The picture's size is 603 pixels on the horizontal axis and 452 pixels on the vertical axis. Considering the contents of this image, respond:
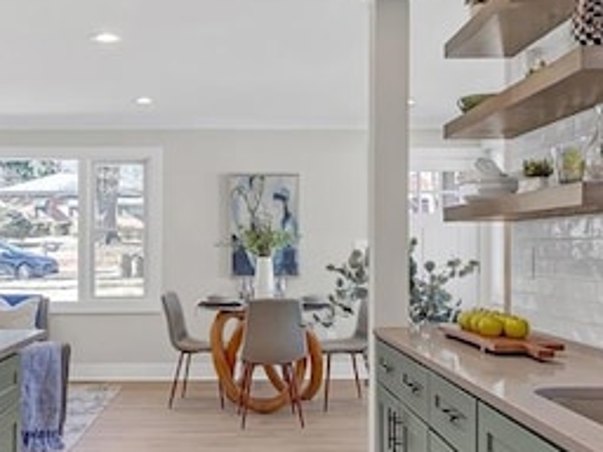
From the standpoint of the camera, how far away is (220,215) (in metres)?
7.36

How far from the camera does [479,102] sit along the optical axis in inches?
133

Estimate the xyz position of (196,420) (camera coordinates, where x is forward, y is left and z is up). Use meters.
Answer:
(5.53, 0.77, -1.42)

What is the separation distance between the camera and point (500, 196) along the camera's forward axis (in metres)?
3.03

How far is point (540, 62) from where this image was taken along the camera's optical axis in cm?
302

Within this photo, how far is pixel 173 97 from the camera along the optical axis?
6.20 meters

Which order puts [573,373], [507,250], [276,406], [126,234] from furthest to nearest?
[126,234] → [276,406] → [507,250] → [573,373]

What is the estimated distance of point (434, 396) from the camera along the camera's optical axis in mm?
2417

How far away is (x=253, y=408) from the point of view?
5760 millimetres

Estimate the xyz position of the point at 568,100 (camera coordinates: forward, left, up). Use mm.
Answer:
(2792, -902, 428)

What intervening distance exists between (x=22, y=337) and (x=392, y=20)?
209 cm

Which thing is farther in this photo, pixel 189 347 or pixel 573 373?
pixel 189 347

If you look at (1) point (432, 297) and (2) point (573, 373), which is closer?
(2) point (573, 373)

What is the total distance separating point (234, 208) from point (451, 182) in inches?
83.4

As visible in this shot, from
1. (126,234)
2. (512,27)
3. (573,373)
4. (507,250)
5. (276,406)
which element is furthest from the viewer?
(126,234)

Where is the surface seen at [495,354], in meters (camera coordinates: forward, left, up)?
(2.60, -0.62, -0.42)

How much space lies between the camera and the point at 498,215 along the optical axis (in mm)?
3067

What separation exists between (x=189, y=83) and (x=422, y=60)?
5.56 ft

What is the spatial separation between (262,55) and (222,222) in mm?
2716

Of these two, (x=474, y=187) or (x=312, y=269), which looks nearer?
(x=474, y=187)

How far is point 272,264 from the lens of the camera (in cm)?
681

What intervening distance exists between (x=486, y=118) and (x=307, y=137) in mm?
4412

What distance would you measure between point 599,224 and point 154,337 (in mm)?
5104
